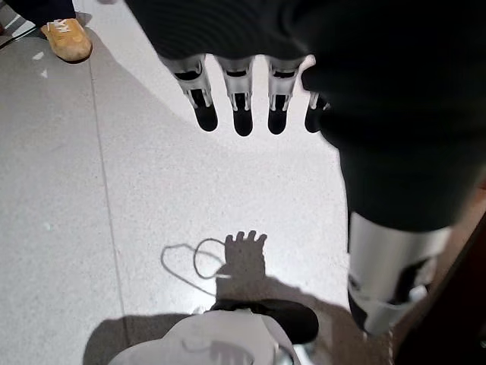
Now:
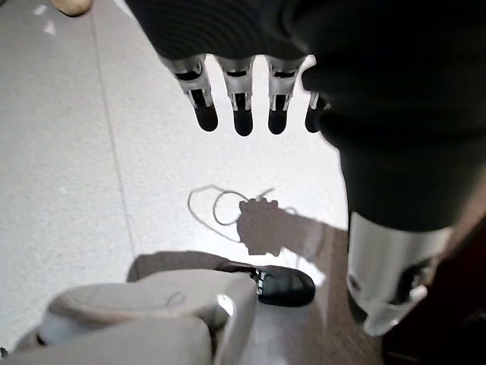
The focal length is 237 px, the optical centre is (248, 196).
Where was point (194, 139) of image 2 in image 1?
[188, 172]
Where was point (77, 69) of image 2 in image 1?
[72, 109]
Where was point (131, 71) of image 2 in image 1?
[127, 111]
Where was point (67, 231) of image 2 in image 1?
[48, 270]
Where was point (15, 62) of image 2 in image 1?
[9, 101]
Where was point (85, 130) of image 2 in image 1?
[76, 165]
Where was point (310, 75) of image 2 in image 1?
on the gripper
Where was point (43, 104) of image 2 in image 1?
[34, 141]
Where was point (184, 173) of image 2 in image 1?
[178, 206]
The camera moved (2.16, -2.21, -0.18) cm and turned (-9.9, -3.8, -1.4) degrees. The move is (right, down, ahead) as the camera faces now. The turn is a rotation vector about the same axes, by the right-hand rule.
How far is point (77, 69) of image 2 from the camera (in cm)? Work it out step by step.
Match in image 1: (72, 109)
Lens distortion: small
Corrected for the turn = (72, 109) rotated by (9.9, 3.8, 1.4) degrees = (85, 60)
Disparity in y = 60 - 69 = -9 px, too small to triangulate
Estimated depth ≈ 57.4 cm
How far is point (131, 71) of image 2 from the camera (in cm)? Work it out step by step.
Match in image 1: (127, 111)
Lens distortion: small
Corrected for the turn = (127, 111) rotated by (9.9, 3.8, 1.4) degrees = (140, 62)
Disparity in x = 140 - 131 = 9 px, too small to triangulate
Estimated depth ≈ 57.6 cm
